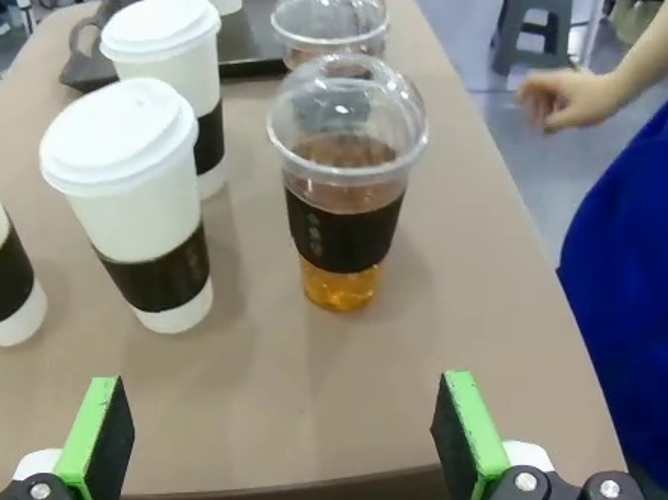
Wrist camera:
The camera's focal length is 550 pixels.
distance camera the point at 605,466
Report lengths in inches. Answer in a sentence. The point at 605,466 has a depth from the camera of 12.2in.
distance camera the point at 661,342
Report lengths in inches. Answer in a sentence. The point at 661,342 has a depth from the camera of 16.1in.
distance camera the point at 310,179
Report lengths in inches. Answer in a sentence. The point at 310,179 has a depth from the camera of 11.1in.
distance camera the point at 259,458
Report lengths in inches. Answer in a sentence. The point at 259,458 has a depth from the camera of 12.6in.
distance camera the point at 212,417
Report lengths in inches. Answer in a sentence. The point at 212,417 has a depth from the camera of 13.3in.
